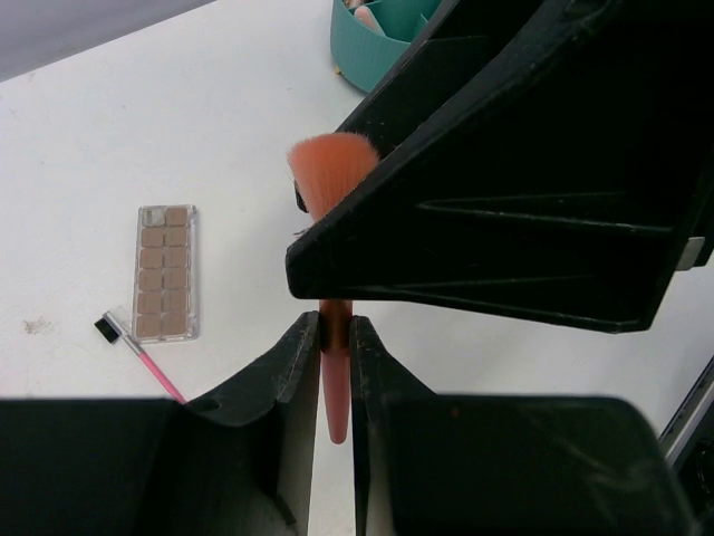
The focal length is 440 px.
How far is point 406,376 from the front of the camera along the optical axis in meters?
0.092

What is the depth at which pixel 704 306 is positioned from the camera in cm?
47.8

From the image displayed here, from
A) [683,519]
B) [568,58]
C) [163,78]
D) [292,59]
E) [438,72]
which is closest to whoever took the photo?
[683,519]

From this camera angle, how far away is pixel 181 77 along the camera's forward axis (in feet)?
1.585

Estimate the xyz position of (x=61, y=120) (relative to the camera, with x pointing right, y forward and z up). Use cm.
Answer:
(-29.5, 43.7, 15.7)

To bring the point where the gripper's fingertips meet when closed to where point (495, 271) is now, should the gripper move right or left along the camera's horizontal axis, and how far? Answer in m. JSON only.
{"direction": "right", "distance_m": 0.038}

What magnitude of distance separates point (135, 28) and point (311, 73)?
218mm

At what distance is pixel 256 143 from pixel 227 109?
0.055m

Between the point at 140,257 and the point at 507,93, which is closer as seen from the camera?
the point at 507,93

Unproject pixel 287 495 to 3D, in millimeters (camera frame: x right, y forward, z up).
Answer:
(-12, 77, -39)

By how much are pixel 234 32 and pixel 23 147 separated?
26.7 centimetres

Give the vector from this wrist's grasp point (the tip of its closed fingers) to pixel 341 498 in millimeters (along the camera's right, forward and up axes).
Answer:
(-3, 195, -160)

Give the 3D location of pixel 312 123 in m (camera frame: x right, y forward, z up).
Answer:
(-0.045, 0.488, 0.170)

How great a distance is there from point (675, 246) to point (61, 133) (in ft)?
1.686

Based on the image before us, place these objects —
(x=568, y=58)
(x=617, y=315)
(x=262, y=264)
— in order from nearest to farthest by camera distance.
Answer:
1. (x=568, y=58)
2. (x=617, y=315)
3. (x=262, y=264)

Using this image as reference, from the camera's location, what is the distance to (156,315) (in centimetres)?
36.7

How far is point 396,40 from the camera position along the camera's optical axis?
428mm

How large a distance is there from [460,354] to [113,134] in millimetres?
409

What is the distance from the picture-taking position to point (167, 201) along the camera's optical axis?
420 mm

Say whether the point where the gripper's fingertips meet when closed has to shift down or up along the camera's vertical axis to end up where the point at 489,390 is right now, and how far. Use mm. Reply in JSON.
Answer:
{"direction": "down", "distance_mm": 89}

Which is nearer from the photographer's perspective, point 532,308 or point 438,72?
point 532,308

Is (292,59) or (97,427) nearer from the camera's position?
(97,427)

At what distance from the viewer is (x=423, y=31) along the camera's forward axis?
0.128m

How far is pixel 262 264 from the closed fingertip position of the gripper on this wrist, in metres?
0.275

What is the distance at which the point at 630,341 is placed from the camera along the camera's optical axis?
1.463ft

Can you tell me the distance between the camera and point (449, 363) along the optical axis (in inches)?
15.87

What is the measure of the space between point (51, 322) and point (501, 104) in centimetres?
40.2
